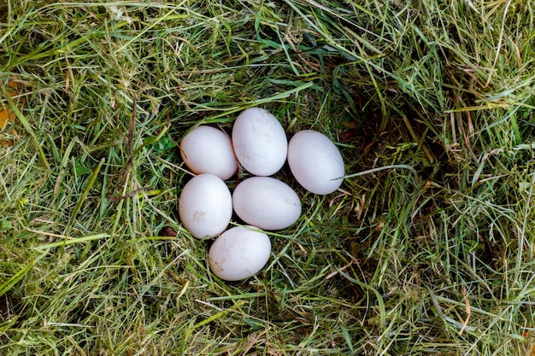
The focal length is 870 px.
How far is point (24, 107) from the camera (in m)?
0.689
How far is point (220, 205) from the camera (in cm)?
72.3
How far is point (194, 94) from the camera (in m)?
0.733
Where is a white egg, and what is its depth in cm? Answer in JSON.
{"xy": [266, 203], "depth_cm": 72.9}
